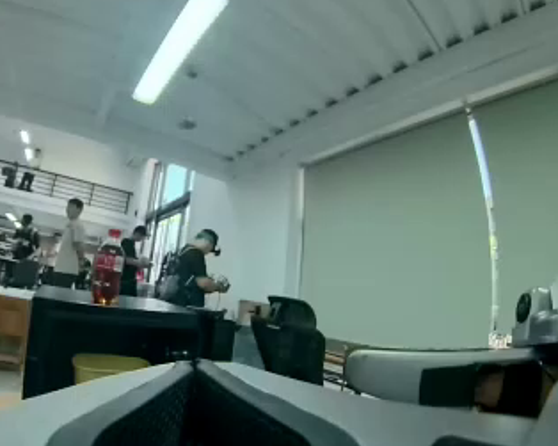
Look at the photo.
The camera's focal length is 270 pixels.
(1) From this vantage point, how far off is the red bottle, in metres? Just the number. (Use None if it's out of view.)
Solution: 0.45
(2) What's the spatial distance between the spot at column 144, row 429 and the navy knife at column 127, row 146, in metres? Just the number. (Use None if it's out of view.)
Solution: None
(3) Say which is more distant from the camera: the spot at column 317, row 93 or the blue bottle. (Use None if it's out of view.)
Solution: None
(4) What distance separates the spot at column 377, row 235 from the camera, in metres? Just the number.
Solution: 2.48
